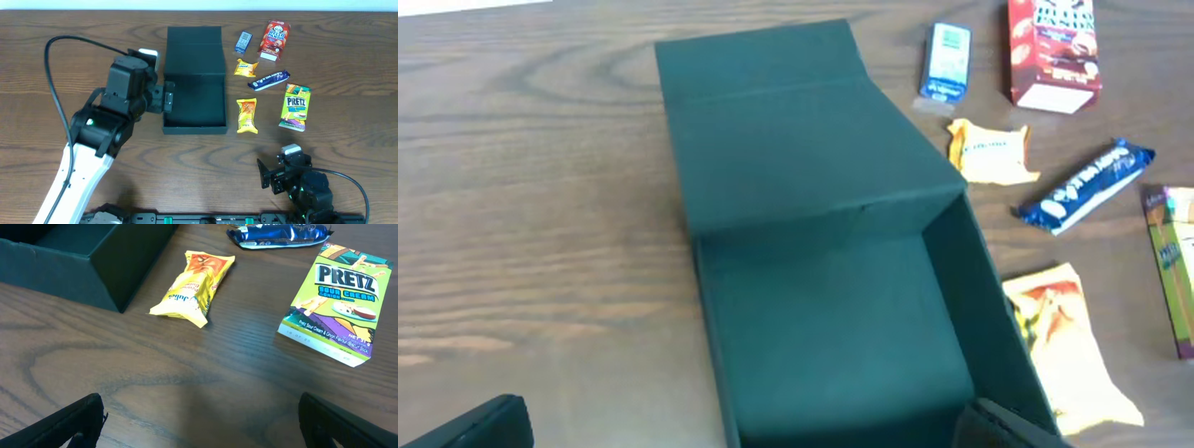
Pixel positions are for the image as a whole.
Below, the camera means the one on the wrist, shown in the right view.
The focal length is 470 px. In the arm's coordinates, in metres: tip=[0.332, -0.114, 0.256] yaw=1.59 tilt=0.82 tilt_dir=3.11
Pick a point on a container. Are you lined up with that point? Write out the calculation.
Container: at (835, 343)
Where the gripper would land, going straight down: (716, 432)
Error right in the picture ≈ 0.091 m
Error up in the picture ≈ 0.066 m
Picture right, in the arm's axes = (cos(yaw), sin(yaw)) = (cos(1.59), sin(1.59)) = (-0.019, 1.000)
Picture up, in the arm's axes = (-sin(yaw), cos(yaw)) = (-1.000, -0.019)
Move = error right * picture right + error up * picture up = 0.091 * (-0.019, 1.000) + 0.066 * (-1.000, -0.019) = (-0.068, 0.090) m
New position = tip + move = (0.332, -0.114) + (-0.068, 0.090) = (0.264, -0.024) m
Distance to move = sqrt((-0.068)^2 + 0.090^2) = 0.113 m
Lined up (within 0.02 m)? 0.113 >= 0.02, so no
